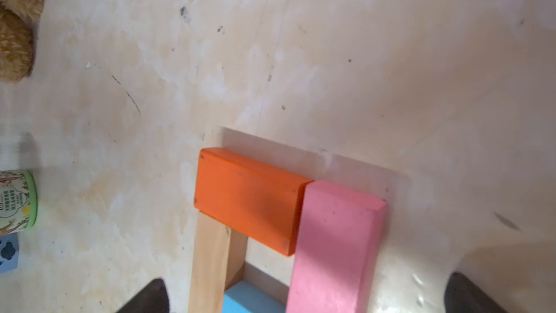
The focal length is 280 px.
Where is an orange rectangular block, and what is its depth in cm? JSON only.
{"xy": [249, 193], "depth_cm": 12.5}
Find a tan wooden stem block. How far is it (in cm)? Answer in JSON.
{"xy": [218, 261], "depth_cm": 14.0}
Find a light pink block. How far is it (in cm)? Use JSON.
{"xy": [341, 214], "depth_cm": 10.2}
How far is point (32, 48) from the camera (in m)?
0.297
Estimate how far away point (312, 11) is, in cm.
12.3
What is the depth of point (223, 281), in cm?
13.9
